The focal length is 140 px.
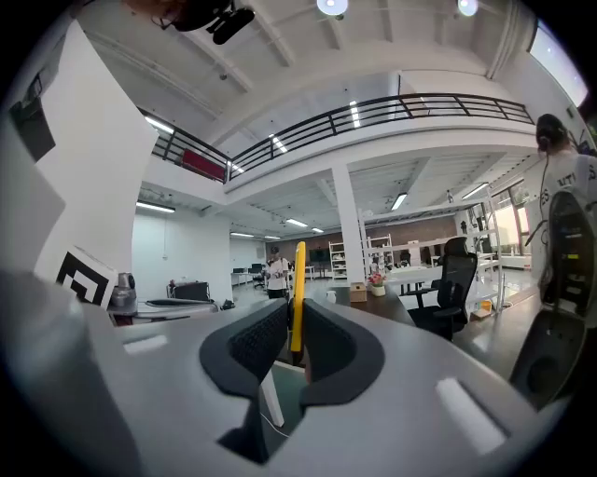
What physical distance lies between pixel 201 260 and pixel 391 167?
4.788 m

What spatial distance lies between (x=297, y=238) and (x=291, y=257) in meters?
0.882

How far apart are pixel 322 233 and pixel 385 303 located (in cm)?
545.2

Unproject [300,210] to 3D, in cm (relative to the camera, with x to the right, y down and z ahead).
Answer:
(7.3, -73.7, 422.2)

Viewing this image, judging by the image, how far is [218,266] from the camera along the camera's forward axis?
12.079 feet

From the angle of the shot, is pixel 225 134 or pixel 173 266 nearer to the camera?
pixel 173 266

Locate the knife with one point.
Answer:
(297, 294)

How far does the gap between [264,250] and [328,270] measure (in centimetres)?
307.8

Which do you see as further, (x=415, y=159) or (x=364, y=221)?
(x=415, y=159)

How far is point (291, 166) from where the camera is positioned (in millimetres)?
2065

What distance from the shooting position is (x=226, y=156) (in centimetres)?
296.1

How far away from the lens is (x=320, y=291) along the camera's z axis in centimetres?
145.7

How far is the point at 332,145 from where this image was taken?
1.701 m

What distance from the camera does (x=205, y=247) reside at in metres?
3.422

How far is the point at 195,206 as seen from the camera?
3.088 meters

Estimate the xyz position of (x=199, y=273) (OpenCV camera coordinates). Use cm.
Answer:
(-256.9, 101.7, 313.8)

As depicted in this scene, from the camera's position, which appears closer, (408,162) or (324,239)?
(408,162)

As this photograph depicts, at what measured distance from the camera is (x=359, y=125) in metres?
1.940
